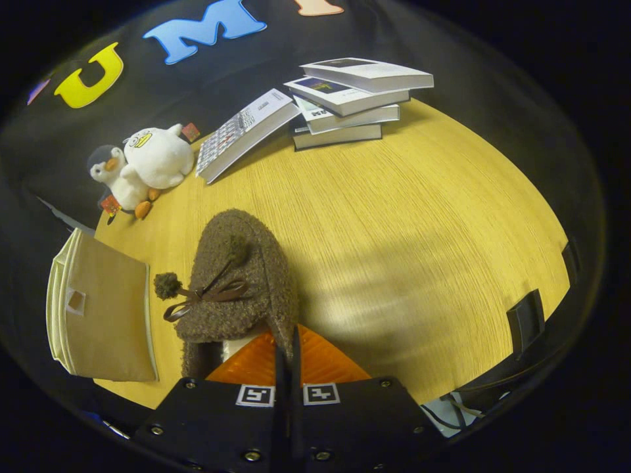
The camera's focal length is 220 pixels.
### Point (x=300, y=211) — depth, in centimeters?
30.8cm

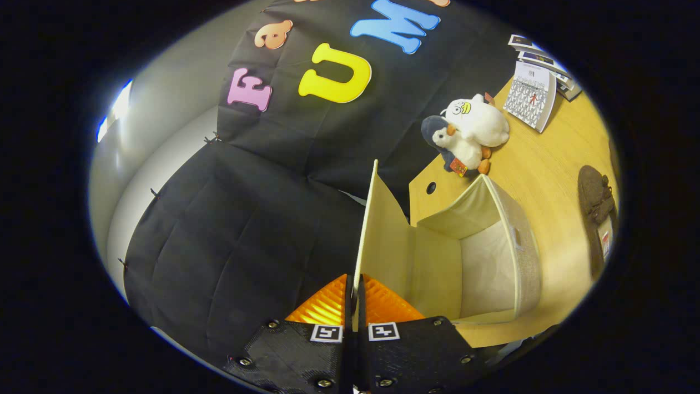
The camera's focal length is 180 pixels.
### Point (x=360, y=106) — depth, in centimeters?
70.3cm

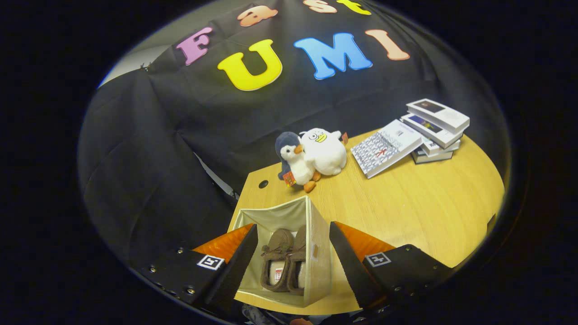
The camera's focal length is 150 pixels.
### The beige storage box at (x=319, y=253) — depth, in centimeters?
23.6cm

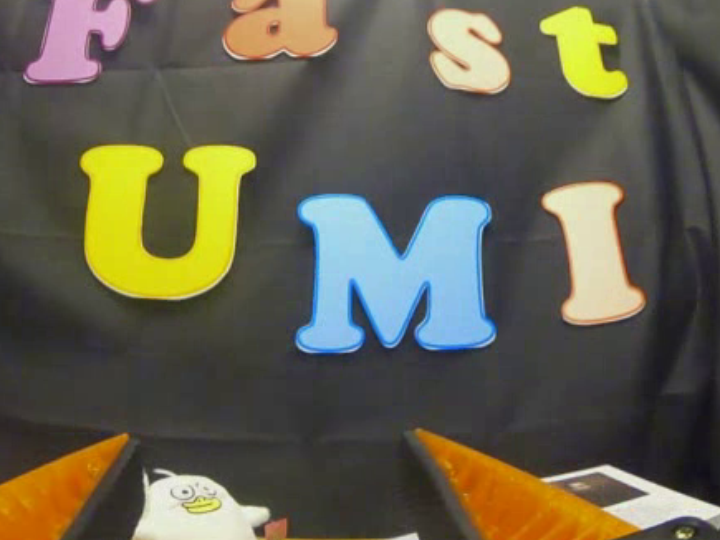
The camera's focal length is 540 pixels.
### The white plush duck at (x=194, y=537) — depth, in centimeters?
53.5cm

